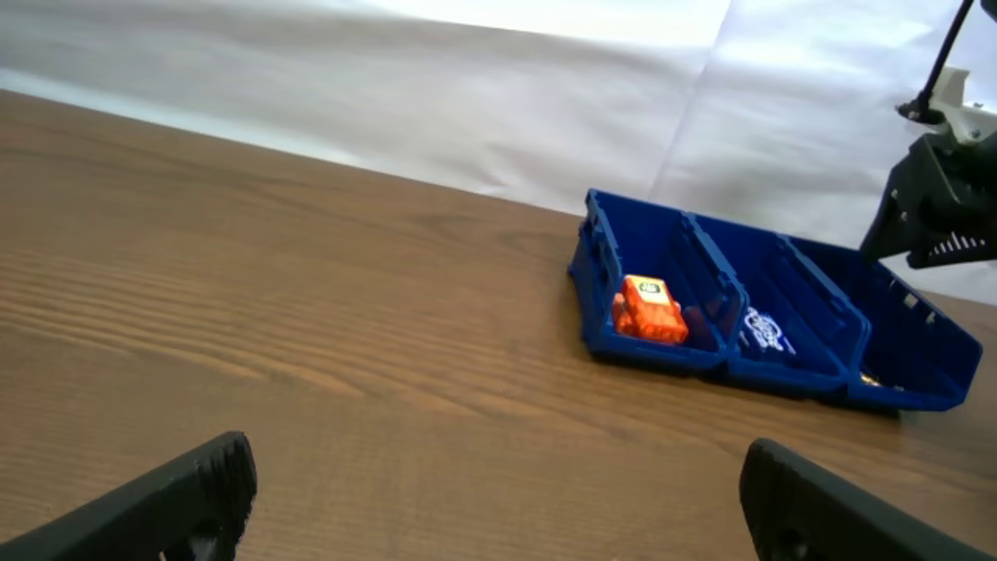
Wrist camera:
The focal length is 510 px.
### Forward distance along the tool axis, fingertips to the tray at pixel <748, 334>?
28 cm

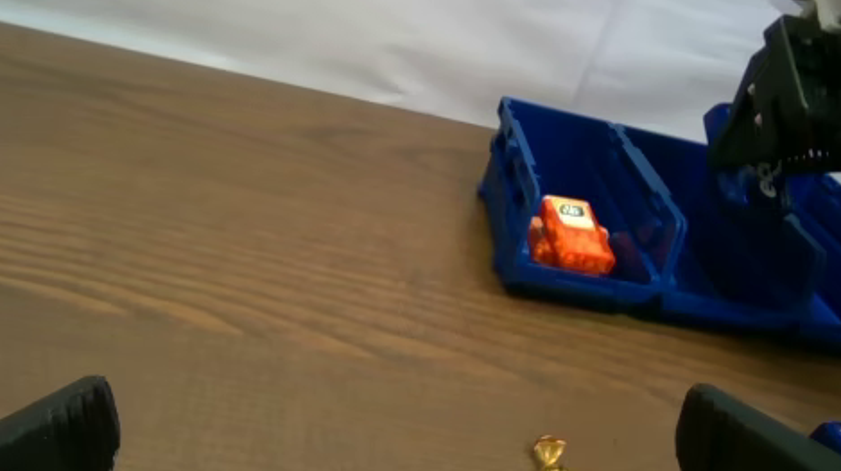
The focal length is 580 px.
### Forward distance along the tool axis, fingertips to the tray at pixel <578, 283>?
25 cm

